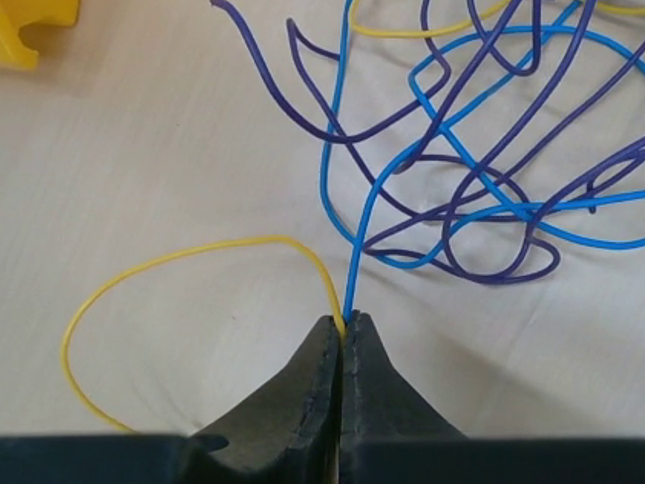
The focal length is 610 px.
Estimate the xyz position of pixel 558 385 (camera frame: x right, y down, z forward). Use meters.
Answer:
(0.068, 0.041, 0.168)

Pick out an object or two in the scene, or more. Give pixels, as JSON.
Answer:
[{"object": "blue wire", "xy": [353, 277]}, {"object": "yellow wire", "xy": [204, 248]}]

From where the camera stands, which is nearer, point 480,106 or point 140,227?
point 480,106

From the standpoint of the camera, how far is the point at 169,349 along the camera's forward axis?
0.709ft

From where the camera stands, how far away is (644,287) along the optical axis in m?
0.162

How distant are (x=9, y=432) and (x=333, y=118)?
173 mm

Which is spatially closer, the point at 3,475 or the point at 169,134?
the point at 3,475

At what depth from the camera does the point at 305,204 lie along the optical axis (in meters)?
0.201

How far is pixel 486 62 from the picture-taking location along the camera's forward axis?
0.183m

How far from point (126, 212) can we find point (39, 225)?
0.041 meters

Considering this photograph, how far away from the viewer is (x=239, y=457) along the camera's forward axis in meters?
0.067

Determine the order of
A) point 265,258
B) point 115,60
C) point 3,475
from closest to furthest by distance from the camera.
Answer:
point 3,475 < point 265,258 < point 115,60

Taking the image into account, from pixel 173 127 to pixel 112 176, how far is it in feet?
0.101

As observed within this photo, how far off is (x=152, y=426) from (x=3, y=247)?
0.318ft

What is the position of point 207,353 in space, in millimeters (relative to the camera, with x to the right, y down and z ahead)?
(-39, 38, 211)

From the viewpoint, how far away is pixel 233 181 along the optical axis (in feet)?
0.696

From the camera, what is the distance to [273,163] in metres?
0.207

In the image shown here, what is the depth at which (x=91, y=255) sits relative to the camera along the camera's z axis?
232mm
